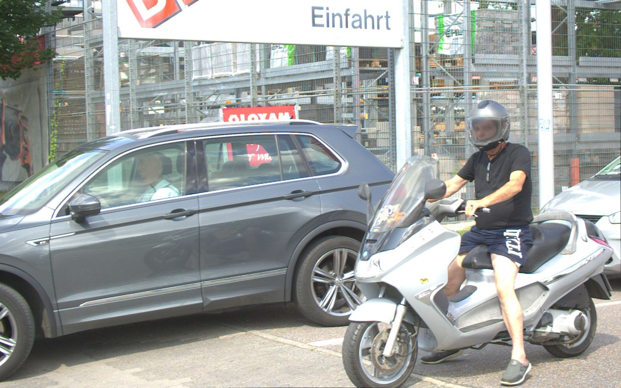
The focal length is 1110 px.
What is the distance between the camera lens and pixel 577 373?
675 centimetres

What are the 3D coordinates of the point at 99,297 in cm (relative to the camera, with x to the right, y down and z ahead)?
(-146, 75, 776)

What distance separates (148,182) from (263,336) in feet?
6.29

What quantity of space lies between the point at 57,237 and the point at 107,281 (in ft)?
1.52

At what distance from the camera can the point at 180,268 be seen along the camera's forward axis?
26.2ft

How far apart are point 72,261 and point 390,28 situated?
7595 mm

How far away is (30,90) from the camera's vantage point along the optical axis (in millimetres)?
28764

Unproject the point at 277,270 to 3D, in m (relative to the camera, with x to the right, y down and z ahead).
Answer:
(-0.23, 0.60, 8.26)

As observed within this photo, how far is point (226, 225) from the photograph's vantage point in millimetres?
8129

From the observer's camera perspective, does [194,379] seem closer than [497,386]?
No

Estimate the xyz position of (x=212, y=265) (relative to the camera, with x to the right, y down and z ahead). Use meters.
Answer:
(-0.70, 0.55, 8.05)

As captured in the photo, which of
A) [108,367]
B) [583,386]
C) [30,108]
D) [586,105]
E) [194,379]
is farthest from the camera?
[30,108]

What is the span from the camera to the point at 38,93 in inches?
1119

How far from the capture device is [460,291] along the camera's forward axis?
6943 millimetres

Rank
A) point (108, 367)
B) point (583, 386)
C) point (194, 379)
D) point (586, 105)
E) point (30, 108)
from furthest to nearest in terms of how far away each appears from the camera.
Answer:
1. point (30, 108)
2. point (586, 105)
3. point (108, 367)
4. point (194, 379)
5. point (583, 386)

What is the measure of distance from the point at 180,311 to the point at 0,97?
2477 cm

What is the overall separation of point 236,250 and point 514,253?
2.32m

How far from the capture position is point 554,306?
6739 millimetres

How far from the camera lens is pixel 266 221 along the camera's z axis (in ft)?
27.1

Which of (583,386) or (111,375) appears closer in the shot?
(583,386)

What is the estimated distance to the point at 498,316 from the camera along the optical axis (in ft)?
21.9

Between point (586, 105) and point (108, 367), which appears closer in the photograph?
point (108, 367)

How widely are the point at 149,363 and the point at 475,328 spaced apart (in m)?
2.42
